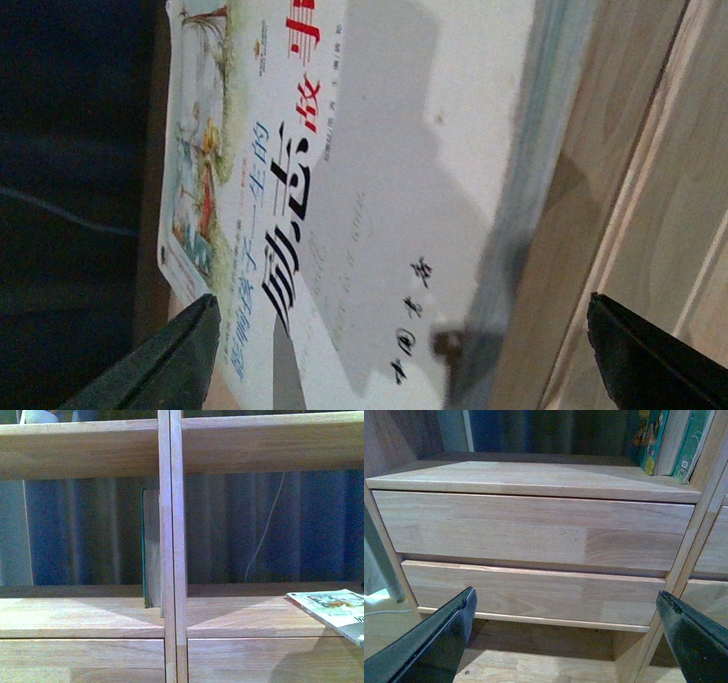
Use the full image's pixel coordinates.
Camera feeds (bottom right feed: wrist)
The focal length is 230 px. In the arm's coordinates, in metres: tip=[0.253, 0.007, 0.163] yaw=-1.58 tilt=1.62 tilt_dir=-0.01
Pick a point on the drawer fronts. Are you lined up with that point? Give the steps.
Drawer fronts: pixel (529, 531)
Going straight down, the gripper lands at: (561, 655)
Error right in the image ≈ -0.037 m
Error up in the image ≈ 0.295 m
Image right, in the arm's axes = (cos(yaw), sin(yaw)) = (cos(-1.58), sin(-1.58)) = (-0.009, -1.000)
Image up, in the arm's axes = (-sin(yaw), cos(yaw)) = (1.000, -0.009)
Move = error right × image right + error up × image up = -0.037 × (-0.009, -1.000) + 0.295 × (1.000, -0.009) = (0.295, 0.034) m
Target = tip + move = (0.253, 0.007) + (0.295, 0.034) = (0.548, 0.041) m
Length of the move = √(0.295² + 0.034²) = 0.297 m
Lined up (within 0.02 m)? 0.297 ≥ 0.02, so no
